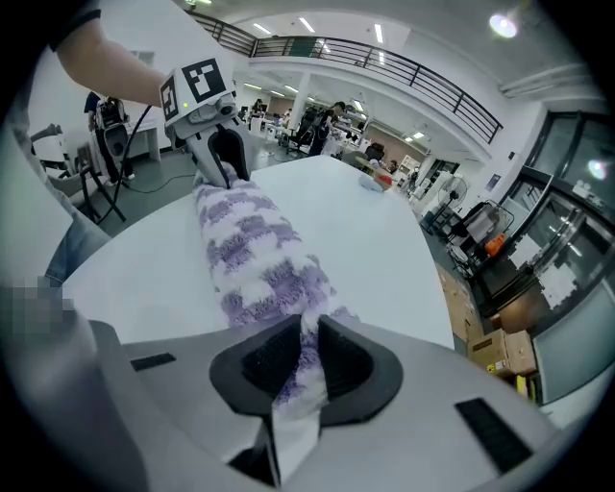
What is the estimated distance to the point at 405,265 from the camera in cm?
28.7

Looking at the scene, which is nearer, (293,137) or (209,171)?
(209,171)

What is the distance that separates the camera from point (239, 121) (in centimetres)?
18.5

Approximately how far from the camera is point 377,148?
10.218 feet

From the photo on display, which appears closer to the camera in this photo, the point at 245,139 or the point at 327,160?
the point at 245,139

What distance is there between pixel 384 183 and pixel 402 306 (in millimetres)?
630

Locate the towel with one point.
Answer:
(309, 358)

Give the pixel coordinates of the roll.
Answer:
[252,253]

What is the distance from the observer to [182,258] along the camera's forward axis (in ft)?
0.47

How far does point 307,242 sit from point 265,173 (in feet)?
0.89

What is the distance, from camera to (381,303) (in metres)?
0.20

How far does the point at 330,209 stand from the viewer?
331 mm

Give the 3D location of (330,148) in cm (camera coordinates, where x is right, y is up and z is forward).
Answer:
(40.9, 195.2, 261.6)

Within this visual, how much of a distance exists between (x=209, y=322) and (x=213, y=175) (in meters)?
0.19

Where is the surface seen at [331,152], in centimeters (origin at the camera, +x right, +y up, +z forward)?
(42.8, 186.9, 263.2)

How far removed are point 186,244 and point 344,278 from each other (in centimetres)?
22.2

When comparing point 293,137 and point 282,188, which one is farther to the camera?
point 293,137

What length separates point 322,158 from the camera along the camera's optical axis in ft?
2.38

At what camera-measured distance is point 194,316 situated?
111 millimetres
